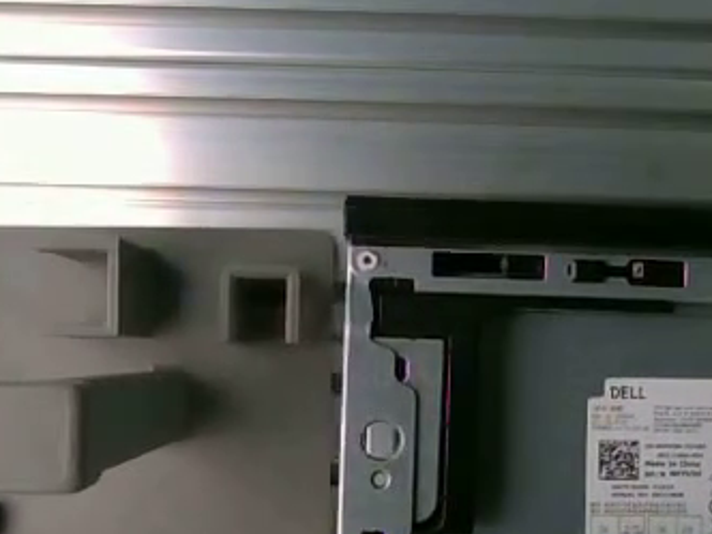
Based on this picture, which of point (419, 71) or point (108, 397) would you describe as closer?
point (108, 397)

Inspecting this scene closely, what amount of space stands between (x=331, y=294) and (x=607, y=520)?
188 millimetres

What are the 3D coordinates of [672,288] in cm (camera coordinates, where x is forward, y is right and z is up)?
(19.8, 7.6, -0.5)

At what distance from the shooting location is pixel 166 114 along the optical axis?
0.385 metres

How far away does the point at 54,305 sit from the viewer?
0.372 m

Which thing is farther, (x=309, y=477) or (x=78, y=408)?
(x=309, y=477)

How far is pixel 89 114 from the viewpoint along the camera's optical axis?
0.387m

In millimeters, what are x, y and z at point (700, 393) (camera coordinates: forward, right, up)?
(205, 86, -32)

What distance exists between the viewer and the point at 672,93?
0.373m

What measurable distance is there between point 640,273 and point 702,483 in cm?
5.6

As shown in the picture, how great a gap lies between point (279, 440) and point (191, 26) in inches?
7.32

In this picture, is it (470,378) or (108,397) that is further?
(108,397)

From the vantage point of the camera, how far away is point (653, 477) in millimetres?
204

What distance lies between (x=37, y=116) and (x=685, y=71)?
0.287m

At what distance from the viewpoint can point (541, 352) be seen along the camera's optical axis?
0.681ft

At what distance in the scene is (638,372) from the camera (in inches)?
8.11

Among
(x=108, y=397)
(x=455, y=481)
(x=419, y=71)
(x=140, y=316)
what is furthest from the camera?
(x=419, y=71)

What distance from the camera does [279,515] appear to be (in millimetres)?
360

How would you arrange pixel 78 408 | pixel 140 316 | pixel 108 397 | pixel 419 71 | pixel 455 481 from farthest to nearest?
1. pixel 419 71
2. pixel 140 316
3. pixel 108 397
4. pixel 78 408
5. pixel 455 481

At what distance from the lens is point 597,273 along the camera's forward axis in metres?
0.199

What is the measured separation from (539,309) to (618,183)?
183mm

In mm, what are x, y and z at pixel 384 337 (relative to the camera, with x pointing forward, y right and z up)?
(198, 7, -17)

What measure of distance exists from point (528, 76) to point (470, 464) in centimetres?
22.9
